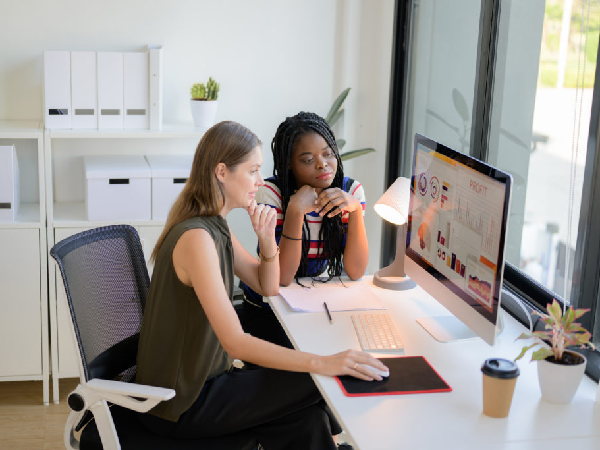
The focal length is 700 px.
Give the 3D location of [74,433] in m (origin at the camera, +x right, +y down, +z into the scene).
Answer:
(-0.61, 0.57, 1.88)

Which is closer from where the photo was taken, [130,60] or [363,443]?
[363,443]

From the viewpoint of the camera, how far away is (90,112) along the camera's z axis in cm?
293

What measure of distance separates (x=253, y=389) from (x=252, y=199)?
54 cm

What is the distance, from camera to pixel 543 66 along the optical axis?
255 centimetres

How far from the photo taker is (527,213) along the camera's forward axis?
2717 millimetres

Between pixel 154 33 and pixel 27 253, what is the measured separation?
115cm

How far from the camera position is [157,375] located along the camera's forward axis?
177 centimetres

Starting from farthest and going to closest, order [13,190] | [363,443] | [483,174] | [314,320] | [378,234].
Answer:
[378,234] > [13,190] > [314,320] > [483,174] > [363,443]

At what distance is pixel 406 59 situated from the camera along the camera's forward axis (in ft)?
10.9

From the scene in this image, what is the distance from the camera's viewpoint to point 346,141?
11.6 feet

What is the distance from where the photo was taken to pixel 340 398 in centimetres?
154

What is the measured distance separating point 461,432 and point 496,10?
5.55 feet

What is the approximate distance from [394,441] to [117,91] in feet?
6.82

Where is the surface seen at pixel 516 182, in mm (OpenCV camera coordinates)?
(801, -156, 2588)

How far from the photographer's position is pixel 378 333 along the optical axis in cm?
189

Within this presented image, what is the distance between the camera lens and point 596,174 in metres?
1.93

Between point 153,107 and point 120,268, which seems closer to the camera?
point 120,268

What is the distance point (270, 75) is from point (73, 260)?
5.98 feet

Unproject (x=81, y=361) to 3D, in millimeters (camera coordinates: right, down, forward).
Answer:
(-550, 343, 1741)

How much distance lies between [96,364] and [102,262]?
277mm

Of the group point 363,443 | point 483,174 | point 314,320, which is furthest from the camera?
point 314,320
